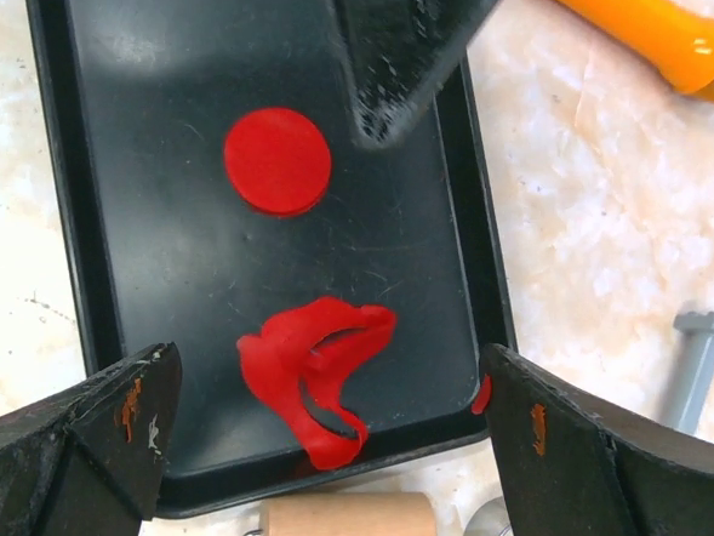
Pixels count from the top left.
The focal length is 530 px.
> Is the claw hovering to the left of the orange handle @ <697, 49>? Write 1 for yes and 0 for no.
1
> What should the robot do to move the roller @ <330, 532> to where the orange handle @ <697, 49> is? Give the distances along the camera's left/right, up/down and forward/back. In inches, please. A rough figure will do.
right 10 in; up 11 in; forward 3 in
